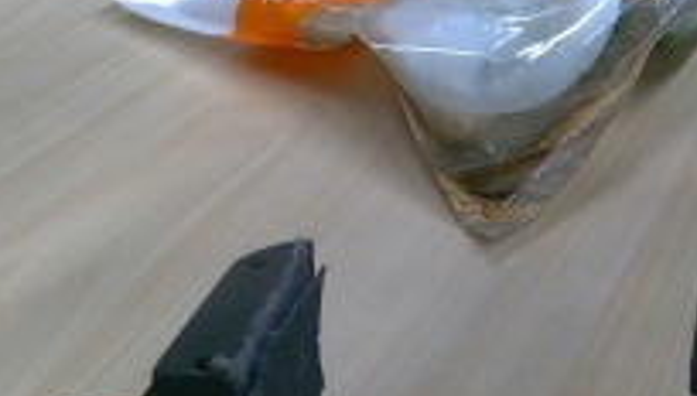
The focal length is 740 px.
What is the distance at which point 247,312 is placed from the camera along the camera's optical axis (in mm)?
82

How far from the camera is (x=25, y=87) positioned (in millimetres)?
291

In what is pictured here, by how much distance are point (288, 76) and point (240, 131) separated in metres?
0.034

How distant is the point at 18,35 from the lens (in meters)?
0.314

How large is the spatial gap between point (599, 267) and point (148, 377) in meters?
0.130

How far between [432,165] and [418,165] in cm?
1.6

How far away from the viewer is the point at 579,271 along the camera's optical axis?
213 millimetres

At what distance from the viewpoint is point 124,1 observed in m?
0.310

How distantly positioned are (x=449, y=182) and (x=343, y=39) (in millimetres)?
60

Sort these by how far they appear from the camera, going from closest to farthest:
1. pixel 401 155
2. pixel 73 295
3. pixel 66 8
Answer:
pixel 73 295 → pixel 401 155 → pixel 66 8

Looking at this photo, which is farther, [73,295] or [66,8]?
[66,8]

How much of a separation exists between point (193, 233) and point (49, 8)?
0.148 meters

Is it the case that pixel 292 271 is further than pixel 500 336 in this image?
No

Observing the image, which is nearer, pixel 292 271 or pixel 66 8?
pixel 292 271

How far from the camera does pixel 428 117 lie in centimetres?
23.3

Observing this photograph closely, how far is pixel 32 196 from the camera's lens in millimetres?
250

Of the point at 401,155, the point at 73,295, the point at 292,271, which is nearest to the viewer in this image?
the point at 292,271

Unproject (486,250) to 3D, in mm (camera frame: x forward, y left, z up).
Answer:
(221, -42, -16)

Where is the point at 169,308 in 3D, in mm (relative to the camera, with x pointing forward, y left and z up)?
(215, 49, -32)

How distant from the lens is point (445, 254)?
22.2cm

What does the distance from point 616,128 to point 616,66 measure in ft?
0.101

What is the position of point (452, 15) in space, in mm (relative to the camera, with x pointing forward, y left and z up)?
(249, -35, 61)

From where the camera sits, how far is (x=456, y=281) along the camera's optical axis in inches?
8.42
